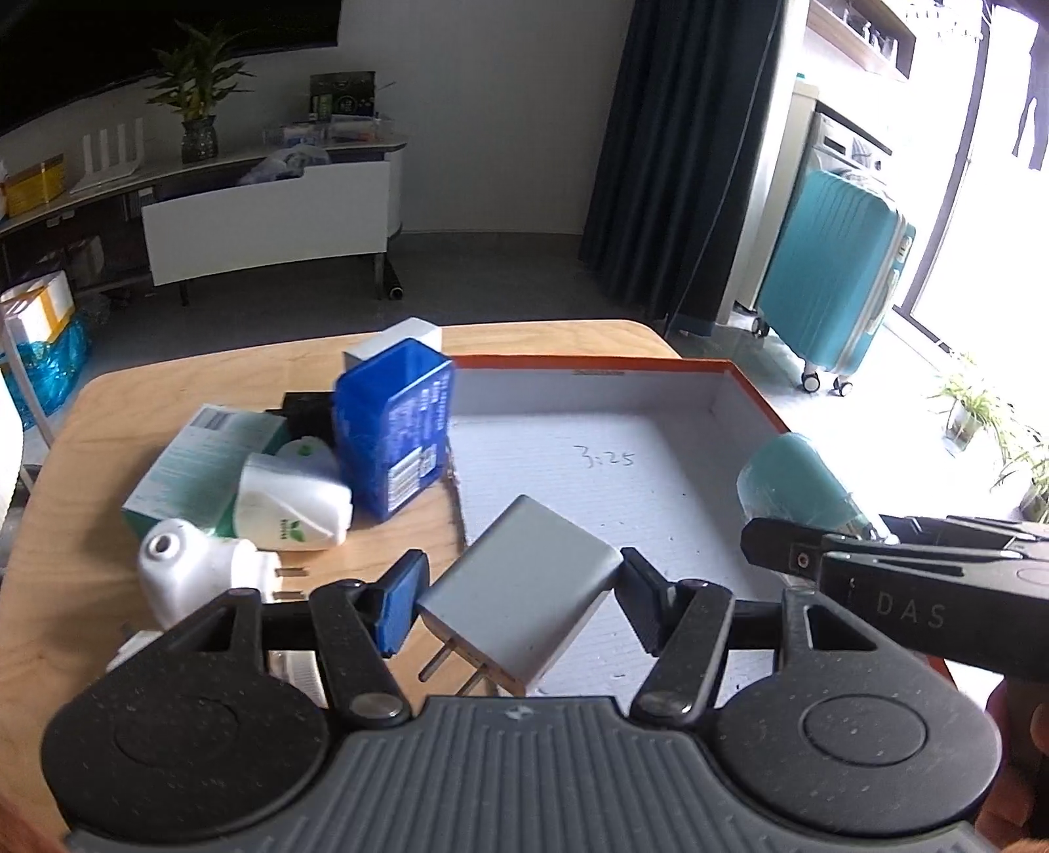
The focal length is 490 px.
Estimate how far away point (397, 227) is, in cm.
118.5
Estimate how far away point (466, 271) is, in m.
1.432
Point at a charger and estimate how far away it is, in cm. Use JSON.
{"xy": [517, 592], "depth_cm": 12.2}
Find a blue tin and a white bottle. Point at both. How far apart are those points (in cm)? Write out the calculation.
Blue tin: at (393, 432), depth ≈ 22.0 cm
White bottle: at (294, 501), depth ≈ 21.1 cm
Offset in the image plane ≈ 5.7 cm
Depth offset = 22.0 − 21.1 = 0.9 cm
Distance = √(offset in the image plane² + depth offset²) = √(5.7² + 0.9²) = 5.8 cm
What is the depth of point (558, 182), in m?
1.463
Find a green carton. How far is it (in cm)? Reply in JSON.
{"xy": [197, 463], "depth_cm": 22.8}
